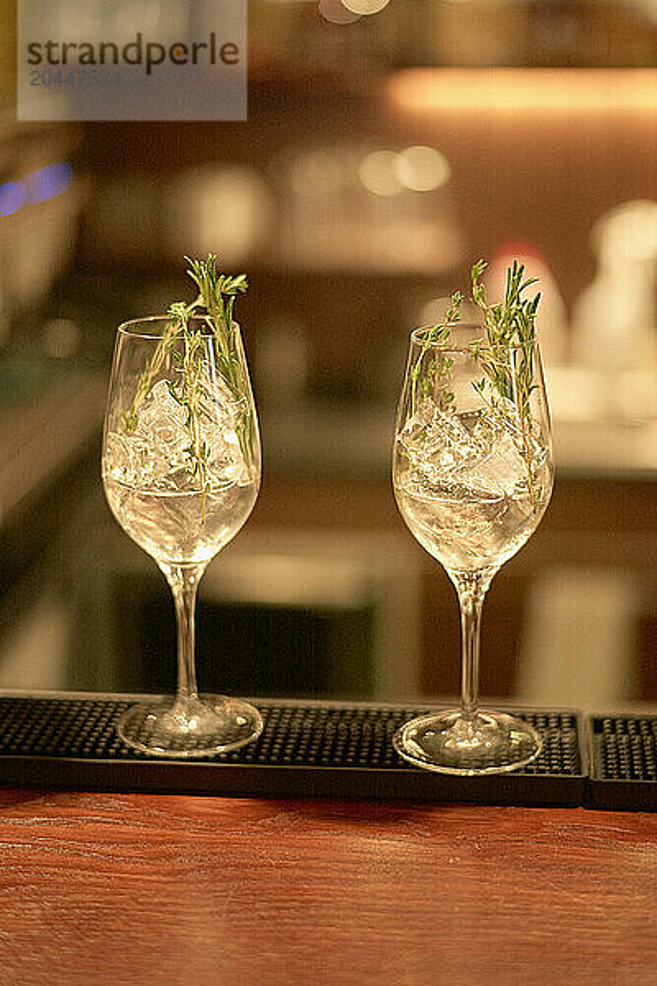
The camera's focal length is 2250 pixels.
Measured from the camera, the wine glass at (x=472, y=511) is 41.8 inches away.
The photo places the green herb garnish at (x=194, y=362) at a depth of 42.7 inches.
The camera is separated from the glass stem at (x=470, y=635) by 43.8 inches.
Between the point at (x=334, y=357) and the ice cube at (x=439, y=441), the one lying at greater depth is the point at (x=334, y=357).
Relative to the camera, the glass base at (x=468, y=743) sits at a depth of 44.0 inches.
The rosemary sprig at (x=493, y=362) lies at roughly 41.5 inches from the camera.
